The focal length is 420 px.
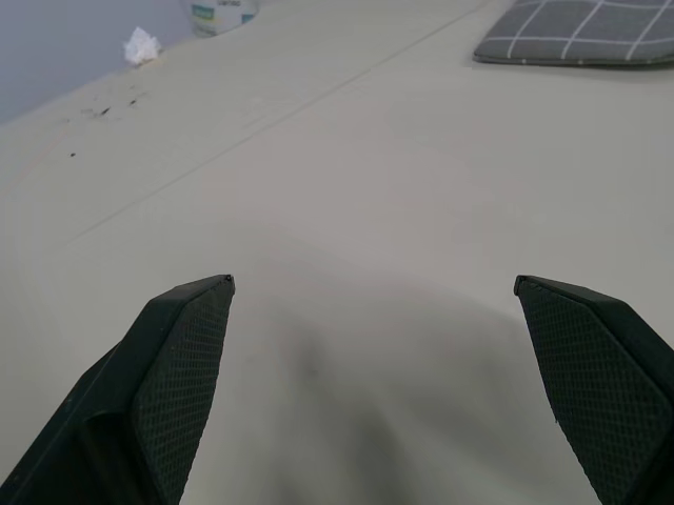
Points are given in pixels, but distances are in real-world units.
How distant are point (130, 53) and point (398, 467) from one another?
1.962 ft

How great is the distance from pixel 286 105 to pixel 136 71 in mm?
326

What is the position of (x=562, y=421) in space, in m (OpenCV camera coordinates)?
(0.044, 0.033, 0.080)

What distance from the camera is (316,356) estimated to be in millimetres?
144

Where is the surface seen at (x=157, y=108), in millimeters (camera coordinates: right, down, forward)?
(-171, -139, 393)

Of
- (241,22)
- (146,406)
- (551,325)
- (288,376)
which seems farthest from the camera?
(241,22)

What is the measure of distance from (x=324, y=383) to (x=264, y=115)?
0.236m

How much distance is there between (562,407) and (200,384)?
70mm

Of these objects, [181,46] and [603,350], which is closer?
[603,350]

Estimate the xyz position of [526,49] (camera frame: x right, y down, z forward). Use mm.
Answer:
(119, -129, 258)

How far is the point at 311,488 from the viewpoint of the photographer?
0.115 m

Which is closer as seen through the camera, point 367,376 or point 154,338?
point 154,338

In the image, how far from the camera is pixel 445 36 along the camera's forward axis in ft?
1.082

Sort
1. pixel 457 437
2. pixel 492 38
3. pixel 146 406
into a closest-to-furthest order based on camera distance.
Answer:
pixel 146 406, pixel 457 437, pixel 492 38

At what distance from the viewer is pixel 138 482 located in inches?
2.38

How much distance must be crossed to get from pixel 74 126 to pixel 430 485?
0.484 meters

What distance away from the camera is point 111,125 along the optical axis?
39.9 centimetres

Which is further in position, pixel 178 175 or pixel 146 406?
pixel 178 175

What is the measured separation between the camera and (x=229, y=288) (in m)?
0.101

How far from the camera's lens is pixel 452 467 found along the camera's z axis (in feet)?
0.353

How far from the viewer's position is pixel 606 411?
0.067 metres

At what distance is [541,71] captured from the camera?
253 millimetres

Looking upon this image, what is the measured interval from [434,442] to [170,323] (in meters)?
0.082
